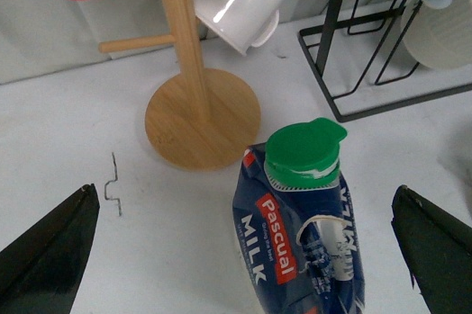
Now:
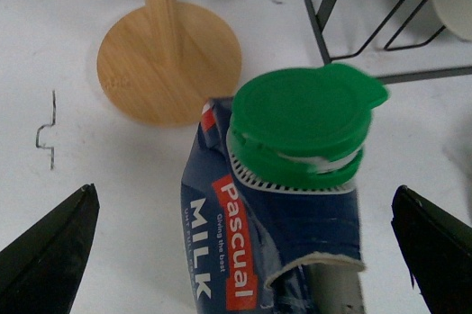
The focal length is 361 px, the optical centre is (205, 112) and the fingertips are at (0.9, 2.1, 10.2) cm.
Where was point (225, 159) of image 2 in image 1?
[263, 183]
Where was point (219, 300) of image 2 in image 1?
[272, 280]
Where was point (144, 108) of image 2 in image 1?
[187, 157]
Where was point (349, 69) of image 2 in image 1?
[325, 120]
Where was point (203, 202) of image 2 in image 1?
[250, 217]
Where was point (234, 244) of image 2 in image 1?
[277, 240]
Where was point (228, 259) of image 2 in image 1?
[274, 251]
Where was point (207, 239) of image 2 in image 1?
[257, 242]
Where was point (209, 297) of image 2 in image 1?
[265, 280]
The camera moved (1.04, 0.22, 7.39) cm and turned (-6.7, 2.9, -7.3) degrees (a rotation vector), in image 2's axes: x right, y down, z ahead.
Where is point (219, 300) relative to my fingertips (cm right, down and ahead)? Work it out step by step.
In image 1: (272, 280)
Lens distortion: small
Corrected for the turn = (272, 280) rotated by (6.7, -2.9, 7.3) degrees = (233, 236)
Parallax in y = 236 - 300 = -64 px
Pixels from centre = 236 - 112 = 124 px
Depth = (focal length * move down - pixels from centre * move ahead) / parallax = (361 * 0.22 - 124 * 7.39) / (-64) = (79.42 - 916.36) / (-64) = -836.94 / (-64) = 13.1 cm
Right of the camera = (x - centre x) * depth / focal length = (219 - 205) * 13.1 / 361 = 0.5 cm
Down from the camera = (y - centre y) * depth / focal length = (300 - 112) * 13.1 / 361 = 6.8 cm
Offset = (right, down, depth) - fingertips = (0.5, 6.8, 13.1) - (0.9, 2.1, 10.2) = (-0.4, 4.7, 2.9) cm
Between the fingers? no
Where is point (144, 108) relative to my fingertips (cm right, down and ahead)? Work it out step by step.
In image 1: (187, 157)
Lens distortion: small
Corrected for the turn = (187, 157) rotated by (6.7, -2.9, 7.3) degrees = (166, 111)
Parallax in x = 166 - 144 = 22 px
Pixels from centre = 166 - 205 = -39 px
Depth = (focal length * move right - pixels from centre * move ahead) / parallax = (361 * 1.04 - (-39) * 7.39) / 22 = (375.44 - (-288.21)) / 22 = 663.65 / 22 = 30.2 cm
Right of the camera = (x - centre x) * depth / focal length = (144 - 205) * 30.2 / 361 = -5.1 cm
Down from the camera = (y - centre y) * depth / focal length = (108 - 112) * 30.2 / 361 = -0.3 cm
Offset = (right, down, depth) - fingertips = (-5.1, -0.3, 30.2) - (0.9, 2.1, 10.2) = (-6.0, -2.4, 20.0) cm
Between the fingers? no
